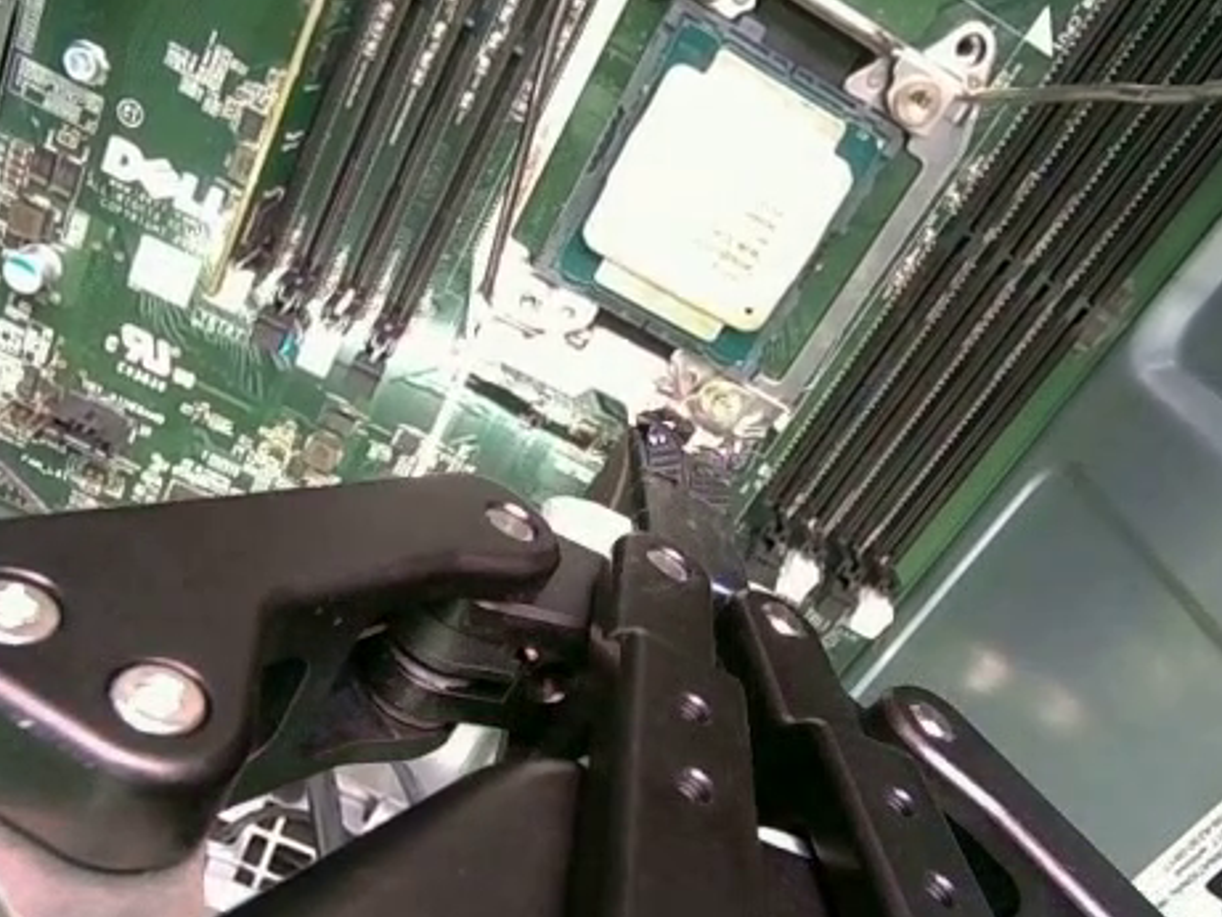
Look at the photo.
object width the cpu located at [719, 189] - 4.3 cm
